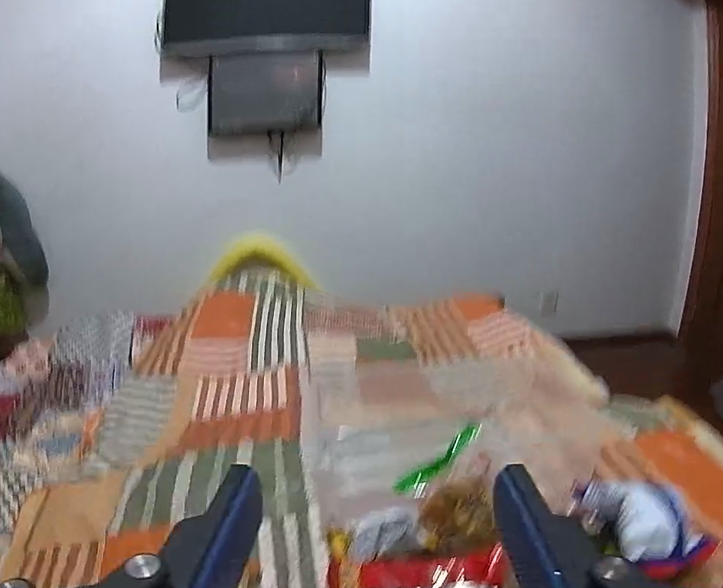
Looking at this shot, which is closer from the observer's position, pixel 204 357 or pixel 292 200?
pixel 204 357

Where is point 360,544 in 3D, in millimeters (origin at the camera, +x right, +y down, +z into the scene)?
(-2, 177, 305)

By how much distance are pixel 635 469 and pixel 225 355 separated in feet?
2.166

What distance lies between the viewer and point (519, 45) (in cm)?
165.3

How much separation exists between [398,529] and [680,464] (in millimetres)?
309

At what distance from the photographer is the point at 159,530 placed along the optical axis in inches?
14.07

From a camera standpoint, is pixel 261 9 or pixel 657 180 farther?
pixel 657 180

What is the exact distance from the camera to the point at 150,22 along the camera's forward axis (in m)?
1.394

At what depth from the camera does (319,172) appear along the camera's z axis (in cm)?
168.2

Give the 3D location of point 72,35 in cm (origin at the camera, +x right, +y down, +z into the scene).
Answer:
(-107.2, -100.0, 133.5)

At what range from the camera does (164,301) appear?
170.0 centimetres

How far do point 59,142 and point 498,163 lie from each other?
66.38 inches

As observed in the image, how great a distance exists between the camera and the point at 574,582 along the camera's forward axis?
6.5 cm

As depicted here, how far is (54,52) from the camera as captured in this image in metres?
1.337

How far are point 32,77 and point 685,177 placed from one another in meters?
2.934

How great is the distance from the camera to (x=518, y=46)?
1651mm

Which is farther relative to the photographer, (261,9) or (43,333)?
(43,333)
